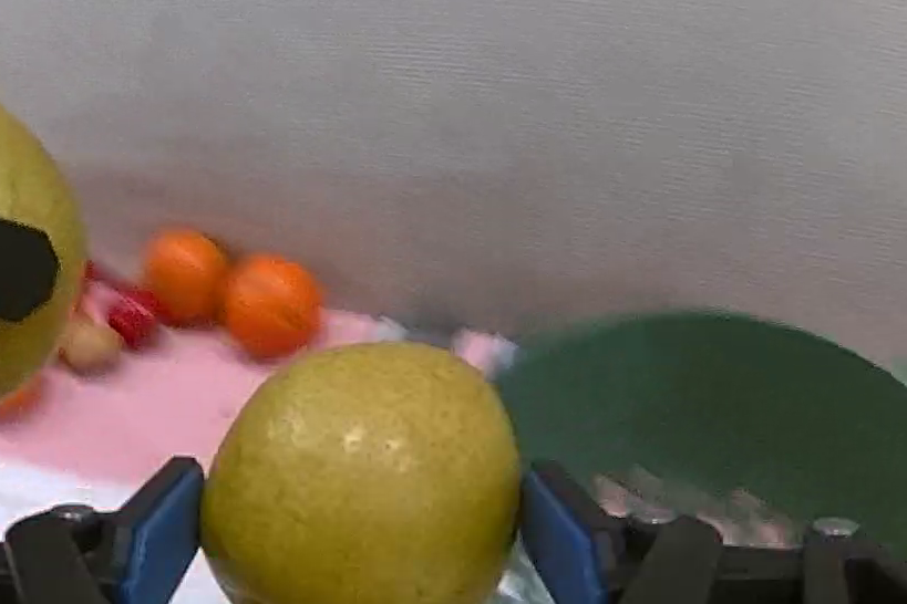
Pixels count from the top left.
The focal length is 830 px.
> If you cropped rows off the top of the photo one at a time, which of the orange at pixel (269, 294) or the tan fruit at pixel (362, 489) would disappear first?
the orange
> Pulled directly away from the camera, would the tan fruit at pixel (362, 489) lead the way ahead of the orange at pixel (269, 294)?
no
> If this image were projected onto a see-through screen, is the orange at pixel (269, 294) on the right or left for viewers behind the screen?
right
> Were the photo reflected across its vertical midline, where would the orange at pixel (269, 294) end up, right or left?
right
